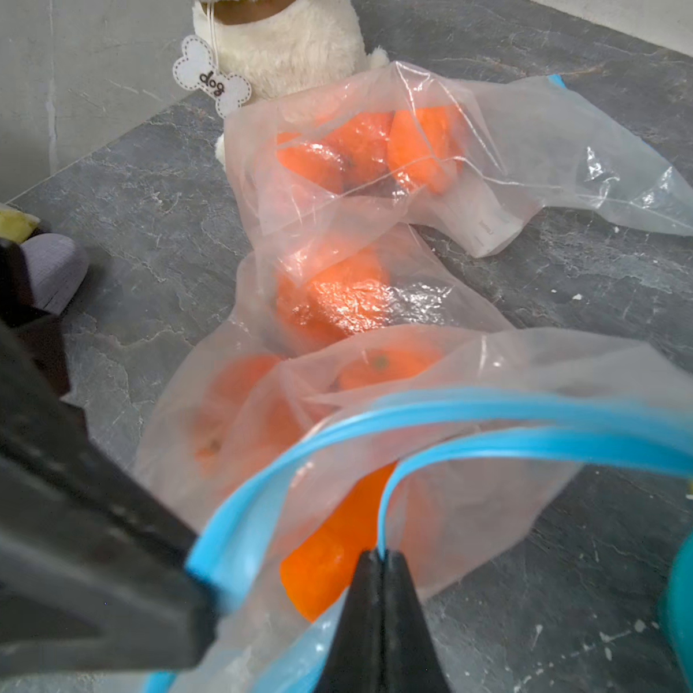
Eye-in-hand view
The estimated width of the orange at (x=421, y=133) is 5.6 centimeters.
